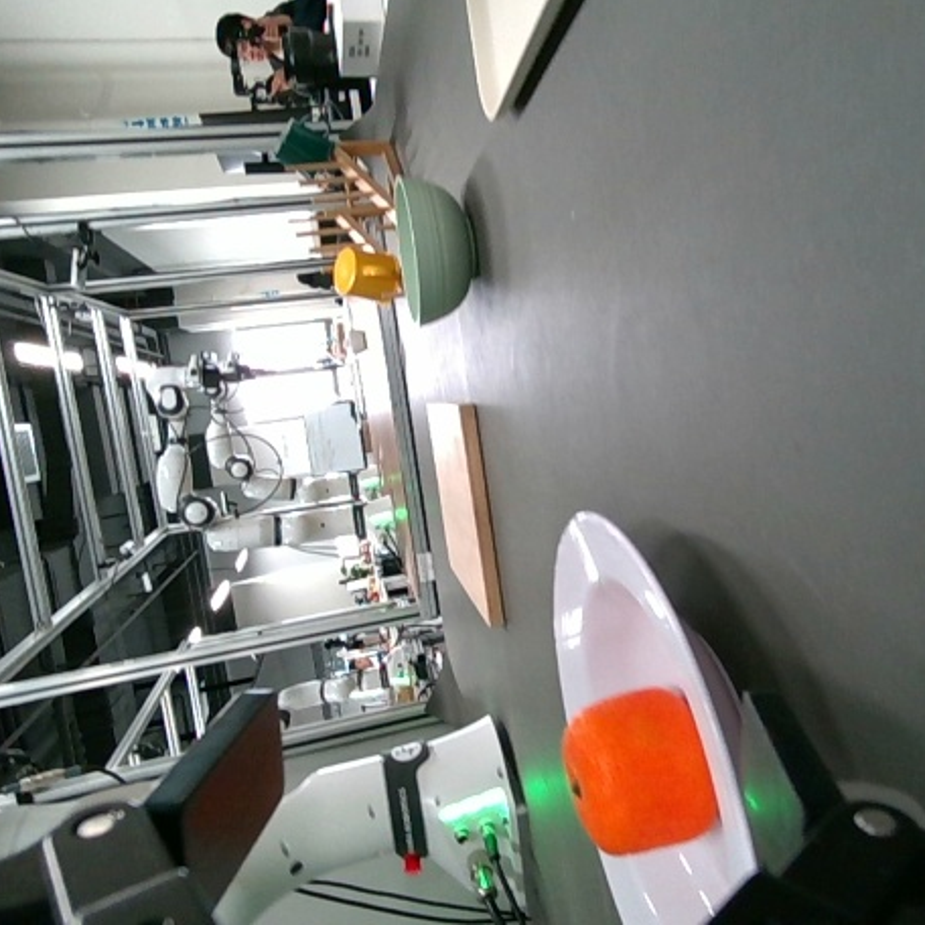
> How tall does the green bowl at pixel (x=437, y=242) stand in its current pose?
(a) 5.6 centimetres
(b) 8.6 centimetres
(a)
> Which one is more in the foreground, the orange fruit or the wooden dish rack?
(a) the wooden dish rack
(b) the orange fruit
(b)
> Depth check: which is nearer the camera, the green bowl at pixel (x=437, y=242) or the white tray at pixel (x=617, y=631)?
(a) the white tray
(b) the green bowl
(a)
